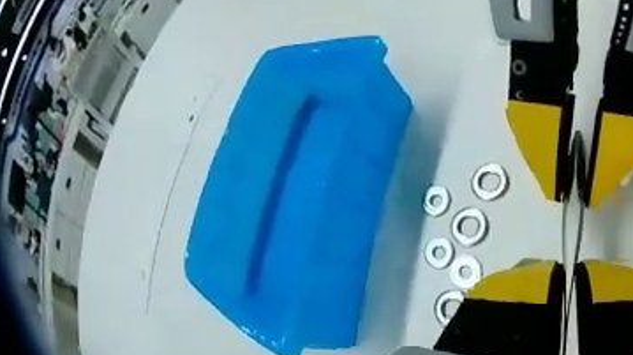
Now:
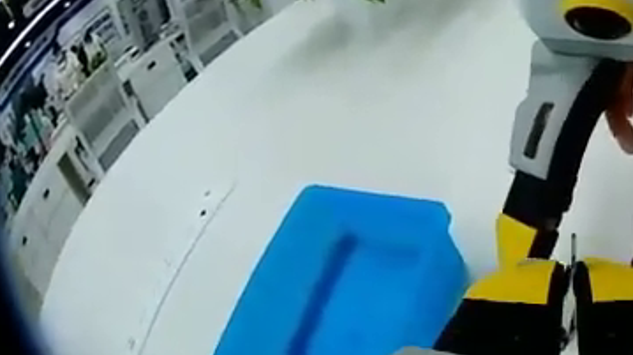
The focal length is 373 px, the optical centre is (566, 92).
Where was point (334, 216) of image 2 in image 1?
[293, 79]
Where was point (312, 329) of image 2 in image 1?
[279, 201]
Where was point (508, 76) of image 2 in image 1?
out of view
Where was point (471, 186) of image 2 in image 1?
[430, 28]
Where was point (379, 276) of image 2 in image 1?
[337, 133]
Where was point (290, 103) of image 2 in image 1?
out of view
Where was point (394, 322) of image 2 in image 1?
[348, 178]
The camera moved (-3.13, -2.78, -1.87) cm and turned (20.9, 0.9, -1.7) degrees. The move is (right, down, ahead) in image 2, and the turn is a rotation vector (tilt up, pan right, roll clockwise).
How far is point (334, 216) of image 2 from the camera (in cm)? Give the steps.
In image 1: (293, 79)
Lens distortion: too large to triangulate
Estimated depth ≈ 21.7 cm
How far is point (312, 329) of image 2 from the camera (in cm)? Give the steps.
In image 1: (279, 201)
Lens distortion: too large to triangulate
Estimated depth ≈ 16.6 cm
